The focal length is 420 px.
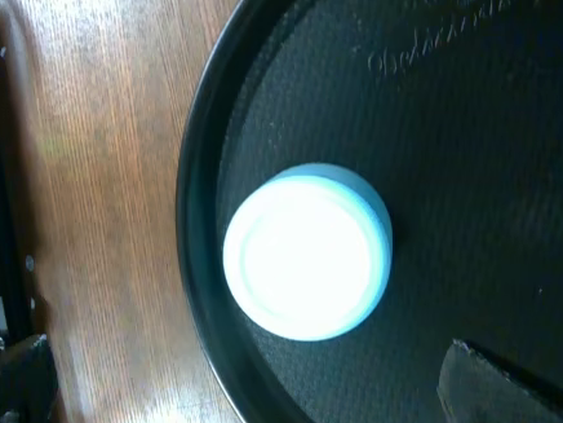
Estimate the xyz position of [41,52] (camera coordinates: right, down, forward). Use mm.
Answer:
(-148, -98, 245)

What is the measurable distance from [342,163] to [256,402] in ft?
0.45

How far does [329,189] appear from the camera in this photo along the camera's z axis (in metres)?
0.14

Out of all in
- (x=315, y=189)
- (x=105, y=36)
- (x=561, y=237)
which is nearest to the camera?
(x=315, y=189)

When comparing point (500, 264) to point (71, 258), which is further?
point (71, 258)

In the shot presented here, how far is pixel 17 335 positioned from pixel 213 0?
230mm

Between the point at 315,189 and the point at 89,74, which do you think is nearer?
the point at 315,189

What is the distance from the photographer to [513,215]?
0.21 m

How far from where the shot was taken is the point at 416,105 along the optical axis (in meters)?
0.22

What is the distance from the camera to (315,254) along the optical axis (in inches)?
5.50

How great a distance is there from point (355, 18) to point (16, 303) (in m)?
0.26

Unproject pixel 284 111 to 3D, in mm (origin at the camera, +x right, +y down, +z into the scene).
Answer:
(1, -54, 227)

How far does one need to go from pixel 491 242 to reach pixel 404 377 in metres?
0.08

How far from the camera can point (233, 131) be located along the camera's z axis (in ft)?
0.75

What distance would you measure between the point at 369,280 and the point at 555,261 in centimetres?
12.7

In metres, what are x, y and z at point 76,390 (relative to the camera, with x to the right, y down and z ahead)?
(-0.128, 0.112, 0.253)

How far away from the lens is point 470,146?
0.21 meters

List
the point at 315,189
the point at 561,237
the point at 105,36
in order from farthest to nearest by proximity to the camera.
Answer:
the point at 105,36 → the point at 561,237 → the point at 315,189

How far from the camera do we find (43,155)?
0.25m

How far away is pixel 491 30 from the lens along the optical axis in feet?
0.69

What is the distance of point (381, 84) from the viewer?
0.22 meters

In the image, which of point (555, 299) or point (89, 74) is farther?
point (89, 74)

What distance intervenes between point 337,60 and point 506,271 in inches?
5.35
